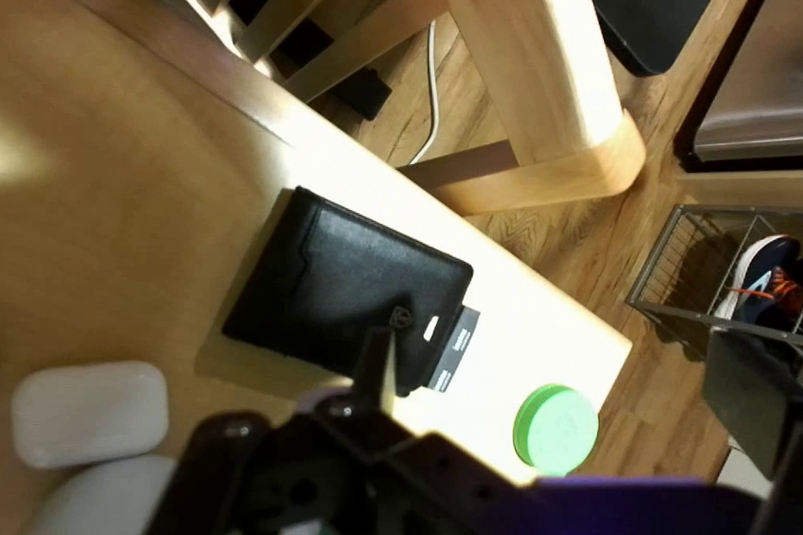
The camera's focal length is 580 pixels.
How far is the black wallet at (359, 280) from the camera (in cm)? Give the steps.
Real size ≈ 8.4 cm
Edges: (321, 365), (385, 226)
Size in the image = sqrt((385 - 321)^2 + (365 - 226)^2) = 153 px
Depth = focal length * real size / size in the image = 580 * 8.4 / 153 = 31.8 cm
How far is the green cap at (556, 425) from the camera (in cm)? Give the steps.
Real size ≈ 5.9 cm
Edges: (536, 467), (575, 390)
Size in the image = sqrt((575 - 536)^2 + (467 - 390)^2) = 86 px
Depth = focal length * real size / size in the image = 580 * 5.9 / 86 = 39.8 cm
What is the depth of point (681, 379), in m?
1.760
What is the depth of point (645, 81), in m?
1.479
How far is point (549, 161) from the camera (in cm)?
29.1
